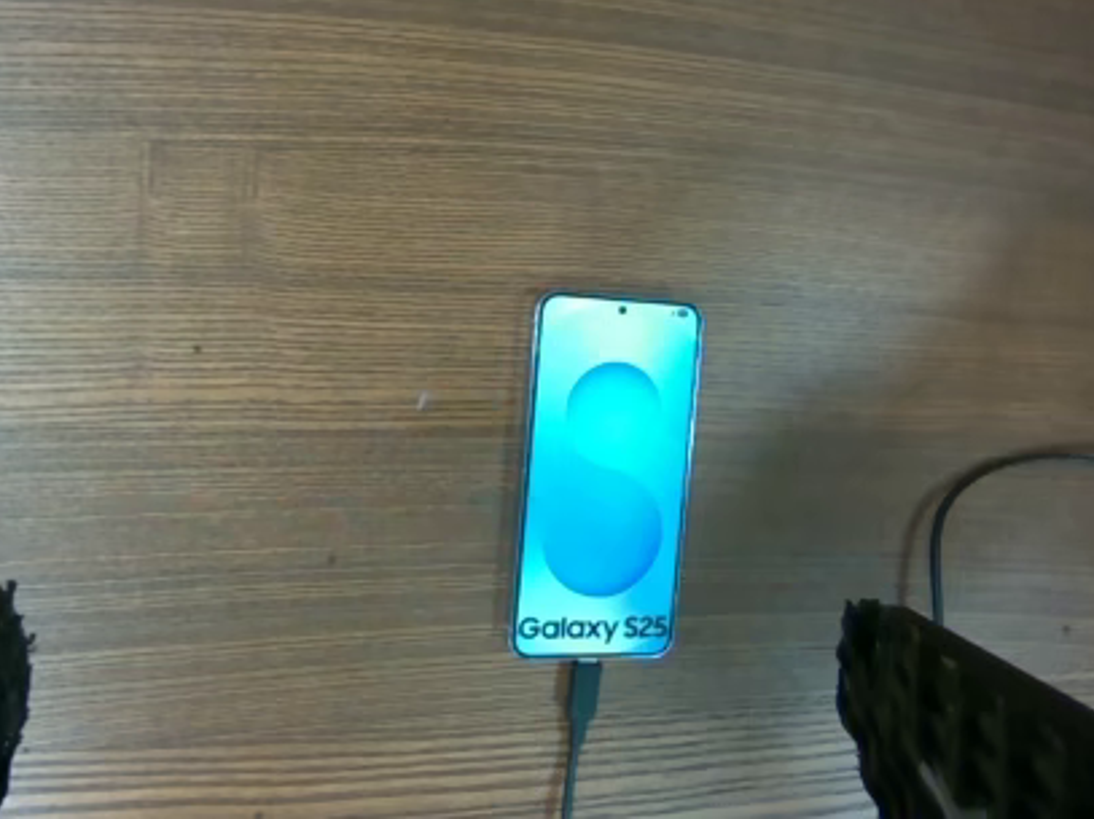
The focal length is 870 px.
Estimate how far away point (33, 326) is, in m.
0.304
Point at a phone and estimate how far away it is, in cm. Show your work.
Location: (614, 345)
Opposite edges: (593, 656), (620, 300)
Span in the image = √((620 − 593)² + (656 − 300)²) = 357 px
Actual span ≈ 14.4 cm
Distance = focal length × actual span / span in the image = 870 × 14.4 / 357 = 35.1 cm
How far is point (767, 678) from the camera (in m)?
0.381
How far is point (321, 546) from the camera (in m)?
0.331
